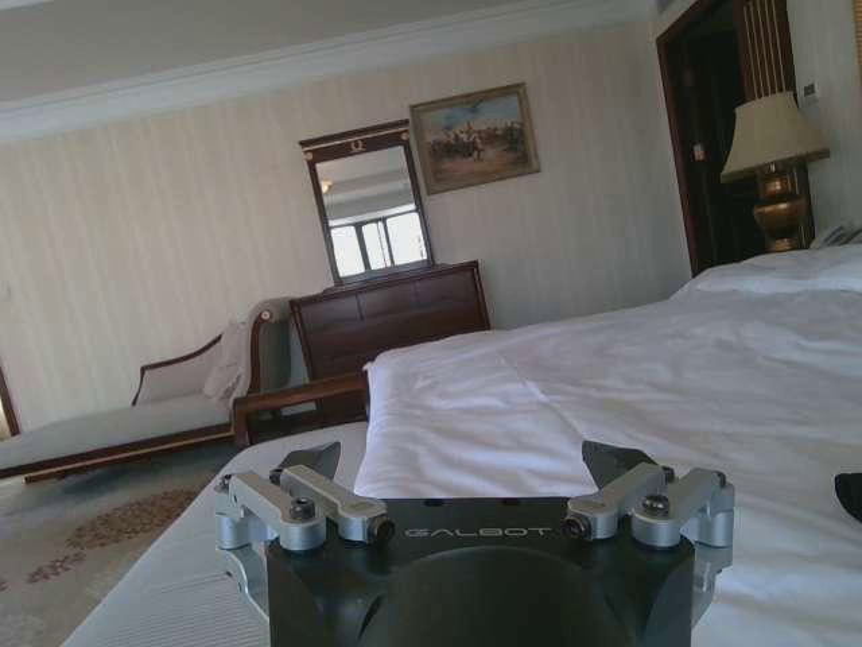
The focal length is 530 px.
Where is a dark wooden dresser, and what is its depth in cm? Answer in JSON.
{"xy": [348, 324], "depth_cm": 319.7}
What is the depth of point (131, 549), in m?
2.158
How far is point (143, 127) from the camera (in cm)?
349.6
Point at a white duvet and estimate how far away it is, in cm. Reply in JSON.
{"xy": [734, 376], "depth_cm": 77.5}
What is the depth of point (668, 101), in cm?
360.0
